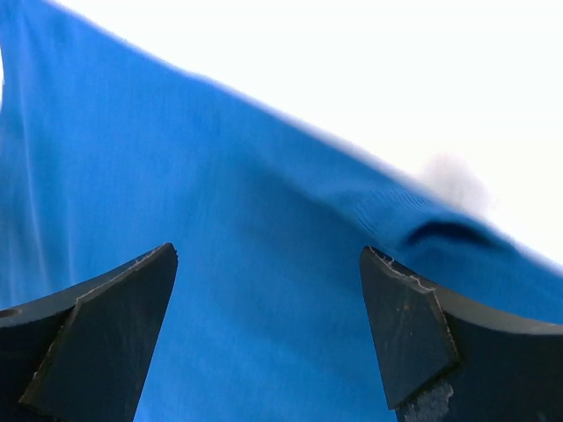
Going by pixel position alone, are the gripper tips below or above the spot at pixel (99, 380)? above
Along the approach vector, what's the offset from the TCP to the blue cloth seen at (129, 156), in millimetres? 97 millimetres
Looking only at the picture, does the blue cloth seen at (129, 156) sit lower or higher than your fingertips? higher
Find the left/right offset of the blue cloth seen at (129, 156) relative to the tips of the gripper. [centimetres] 9.8 centimetres to the left
